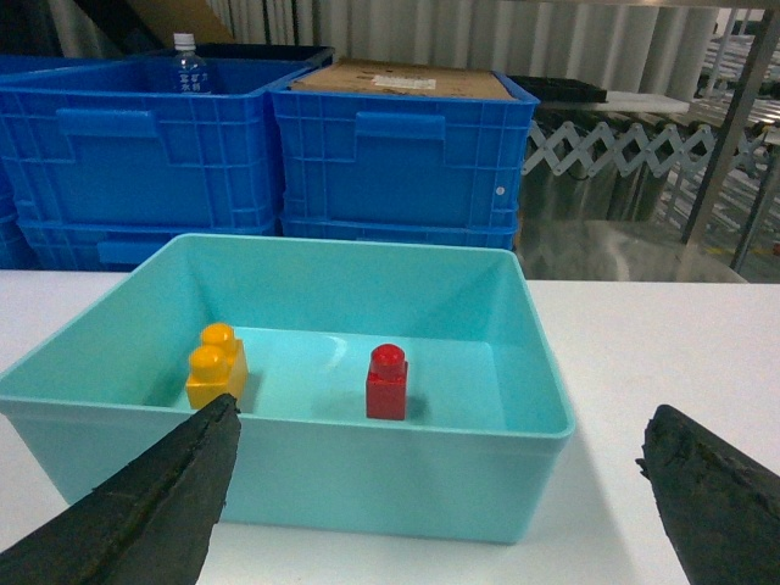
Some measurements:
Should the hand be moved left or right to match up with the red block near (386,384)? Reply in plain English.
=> In this image, the red block near (386,384) sits on the gripper's left.
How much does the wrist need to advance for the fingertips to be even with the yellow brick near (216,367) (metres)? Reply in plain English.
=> The remaining forward travel before the fingers are even with the yellow brick near (216,367) is 0.204 metres.
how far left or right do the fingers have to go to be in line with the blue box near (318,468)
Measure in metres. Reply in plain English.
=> The lateral move that lines the hand up with the blue box near (318,468) is 0.055 metres to the left.
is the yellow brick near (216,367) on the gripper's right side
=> No
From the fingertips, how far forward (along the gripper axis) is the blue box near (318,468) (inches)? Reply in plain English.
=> Along where the gripper points, the separation between its tips and the blue box near (318,468) is 4.2 inches.
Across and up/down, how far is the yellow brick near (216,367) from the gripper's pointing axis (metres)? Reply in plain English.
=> In the gripper's frame, pointing the fingers straight at the yellow brick near (216,367) calls for a shift of 0.146 metres to the left and 0.147 metres down.
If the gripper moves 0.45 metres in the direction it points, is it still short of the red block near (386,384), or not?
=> No
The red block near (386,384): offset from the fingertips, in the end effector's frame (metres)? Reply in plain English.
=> Using the gripper's own axes, the move from the fingertips to the red block near (386,384) is 0.023 metres to the left, 0.163 metres down and 0.207 metres forward.
